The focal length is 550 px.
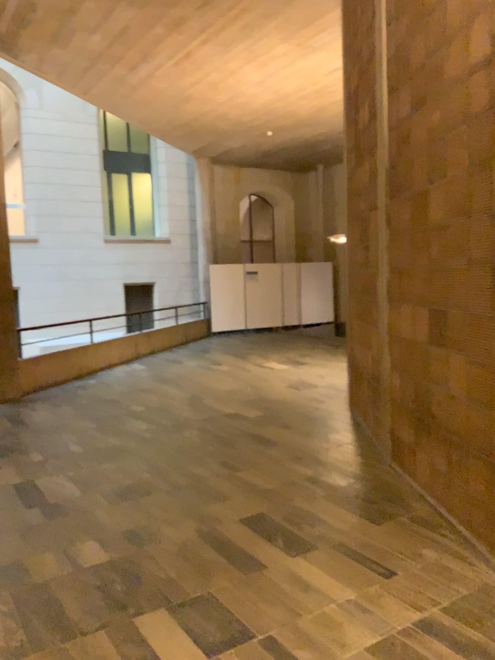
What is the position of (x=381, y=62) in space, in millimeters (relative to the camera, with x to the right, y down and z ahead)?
(1007, -2014, 4176)

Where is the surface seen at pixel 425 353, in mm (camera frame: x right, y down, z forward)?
(1153, 164, 3598)

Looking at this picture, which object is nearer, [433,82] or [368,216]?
[433,82]

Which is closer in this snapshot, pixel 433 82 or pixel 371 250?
pixel 433 82

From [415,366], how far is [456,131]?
1.54m

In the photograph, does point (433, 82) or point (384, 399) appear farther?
point (384, 399)

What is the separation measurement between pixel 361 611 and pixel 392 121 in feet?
10.7

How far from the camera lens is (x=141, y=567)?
117 inches

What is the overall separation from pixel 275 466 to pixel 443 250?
7.17 ft

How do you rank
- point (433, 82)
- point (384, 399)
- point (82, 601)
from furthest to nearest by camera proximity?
point (384, 399) → point (433, 82) → point (82, 601)

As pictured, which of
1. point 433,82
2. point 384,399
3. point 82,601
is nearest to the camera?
point 82,601

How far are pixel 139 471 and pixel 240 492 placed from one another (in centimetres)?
95

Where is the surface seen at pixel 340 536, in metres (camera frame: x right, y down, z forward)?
(0.54, 1.23, 3.26)

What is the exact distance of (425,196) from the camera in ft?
11.4

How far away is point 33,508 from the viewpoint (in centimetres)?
381

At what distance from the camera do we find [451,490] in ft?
10.7

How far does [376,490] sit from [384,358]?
3.50 feet

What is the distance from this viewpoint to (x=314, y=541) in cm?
320

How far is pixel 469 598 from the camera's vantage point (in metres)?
2.61

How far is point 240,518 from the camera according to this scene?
139 inches

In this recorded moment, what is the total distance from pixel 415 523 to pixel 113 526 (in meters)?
1.88

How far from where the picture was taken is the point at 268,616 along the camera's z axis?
8.29 feet

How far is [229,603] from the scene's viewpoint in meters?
2.63
